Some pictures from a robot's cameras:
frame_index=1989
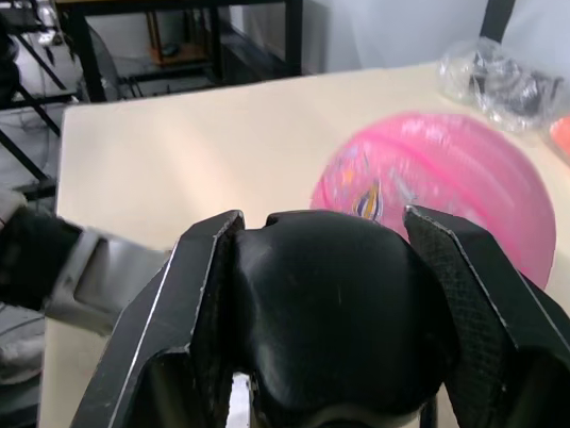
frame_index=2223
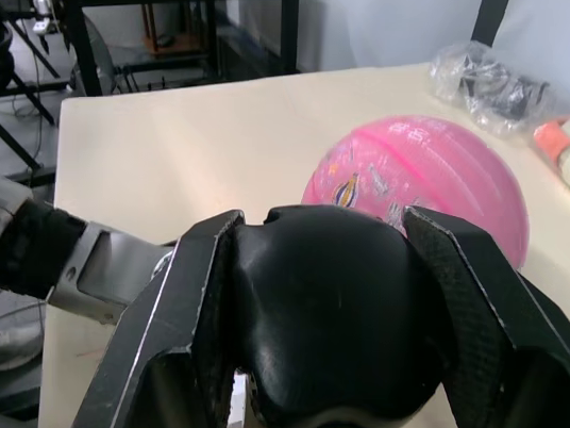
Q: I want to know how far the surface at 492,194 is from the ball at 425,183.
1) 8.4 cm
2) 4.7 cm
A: 2
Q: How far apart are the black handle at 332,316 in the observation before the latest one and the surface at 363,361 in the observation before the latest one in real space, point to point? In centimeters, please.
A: 0.8 cm
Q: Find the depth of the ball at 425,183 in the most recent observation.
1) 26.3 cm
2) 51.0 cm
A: 1
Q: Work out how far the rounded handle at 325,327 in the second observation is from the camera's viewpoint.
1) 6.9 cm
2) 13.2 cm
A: 1
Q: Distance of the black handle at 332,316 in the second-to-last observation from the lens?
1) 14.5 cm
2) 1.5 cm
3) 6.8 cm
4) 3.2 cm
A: 3
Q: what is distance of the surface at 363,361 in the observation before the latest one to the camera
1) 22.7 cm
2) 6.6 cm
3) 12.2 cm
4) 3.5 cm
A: 2
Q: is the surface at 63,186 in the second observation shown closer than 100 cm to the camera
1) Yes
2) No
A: 1
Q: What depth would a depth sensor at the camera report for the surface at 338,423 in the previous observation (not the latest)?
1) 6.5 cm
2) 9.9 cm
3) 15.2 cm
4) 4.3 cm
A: 1
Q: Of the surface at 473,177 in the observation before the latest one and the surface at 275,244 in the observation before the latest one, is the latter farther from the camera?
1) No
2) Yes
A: 1
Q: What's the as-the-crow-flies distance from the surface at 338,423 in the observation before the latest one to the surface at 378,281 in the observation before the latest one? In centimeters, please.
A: 2.3 cm
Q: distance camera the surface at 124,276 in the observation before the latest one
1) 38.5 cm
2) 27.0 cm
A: 2
